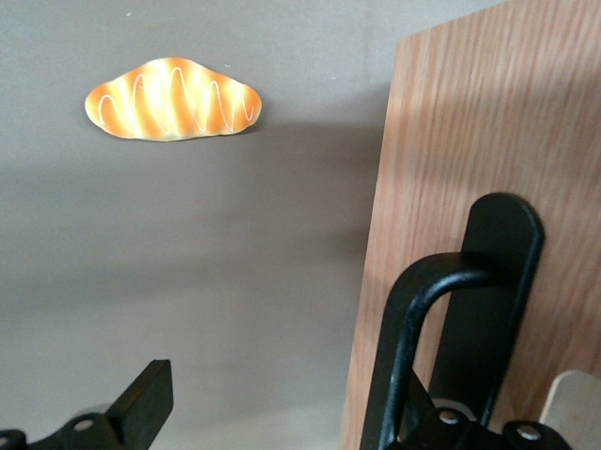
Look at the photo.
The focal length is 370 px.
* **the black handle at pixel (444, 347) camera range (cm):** 14.7
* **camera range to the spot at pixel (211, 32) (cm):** 30.3
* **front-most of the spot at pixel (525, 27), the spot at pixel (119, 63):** spot at pixel (525, 27)
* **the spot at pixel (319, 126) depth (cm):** 34.9
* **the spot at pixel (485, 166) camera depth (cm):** 13.5
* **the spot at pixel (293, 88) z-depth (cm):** 33.3
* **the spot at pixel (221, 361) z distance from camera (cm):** 40.7
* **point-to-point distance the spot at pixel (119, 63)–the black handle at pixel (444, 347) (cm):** 31.4
